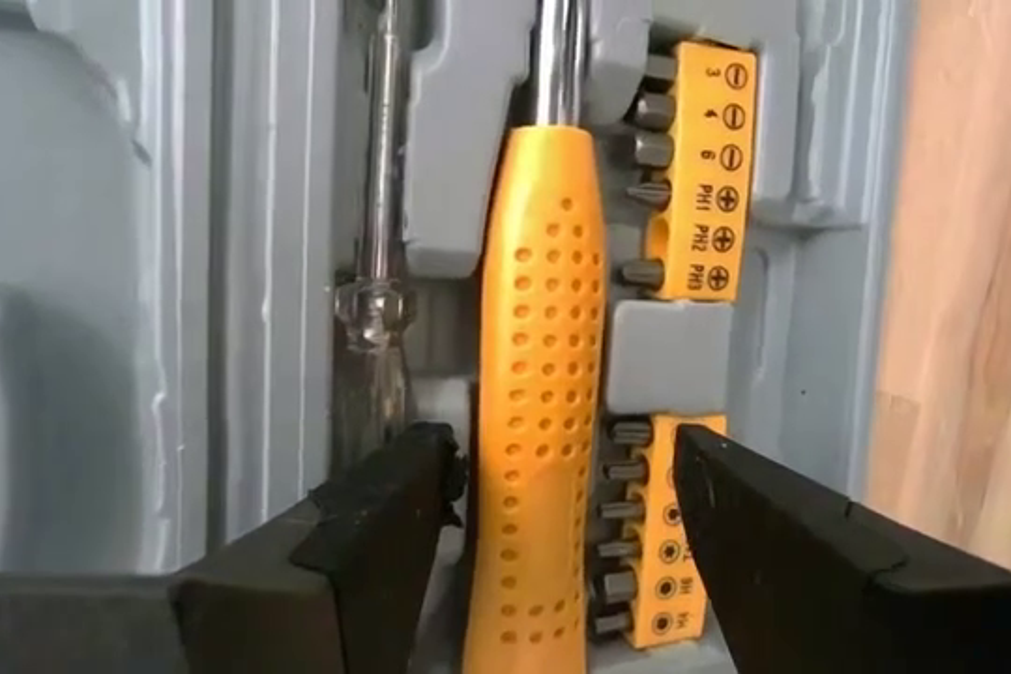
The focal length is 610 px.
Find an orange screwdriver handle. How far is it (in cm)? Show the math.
Position in the image: (540, 377)
Opposite edges: (481, 397), (596, 403)
Span in pixels = √((596 - 481)² + (403 - 397)²) = 115 px
Actual span ≈ 2.0 cm
Distance = focal length × actual span / span in pixels = 610 × 2.0 / 115 = 10.6 cm
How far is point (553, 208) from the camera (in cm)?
9.6
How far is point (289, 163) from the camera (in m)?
0.089
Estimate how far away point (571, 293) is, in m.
0.099
